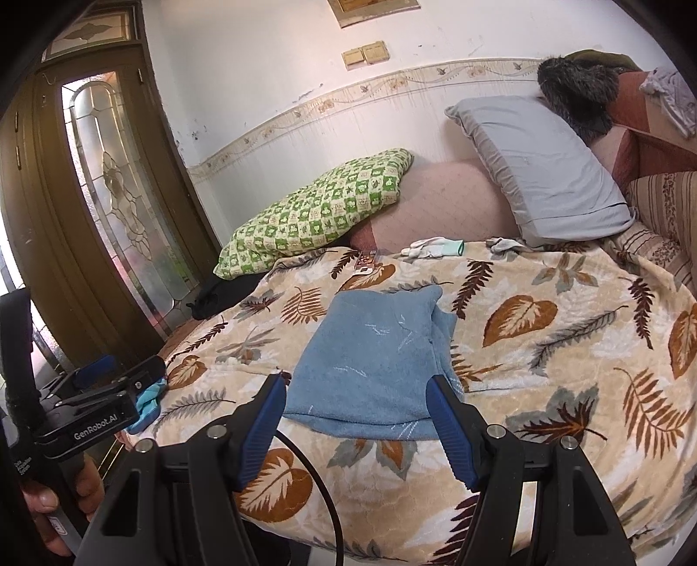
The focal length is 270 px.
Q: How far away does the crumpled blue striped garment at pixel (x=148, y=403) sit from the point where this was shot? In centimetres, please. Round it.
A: It's roughly 46 centimetres from the lens.
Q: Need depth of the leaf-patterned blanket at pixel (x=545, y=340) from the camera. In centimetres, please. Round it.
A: The depth is 35 centimetres.
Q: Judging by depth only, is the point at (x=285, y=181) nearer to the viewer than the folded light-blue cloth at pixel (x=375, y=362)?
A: Nope.
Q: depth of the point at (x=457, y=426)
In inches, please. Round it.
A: 3 inches.
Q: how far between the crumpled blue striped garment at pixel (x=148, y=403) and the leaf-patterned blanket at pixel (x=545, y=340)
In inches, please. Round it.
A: Roughly 32 inches in a straight line.
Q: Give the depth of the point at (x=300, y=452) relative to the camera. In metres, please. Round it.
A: The point at (x=300, y=452) sits about 0.34 metres away.
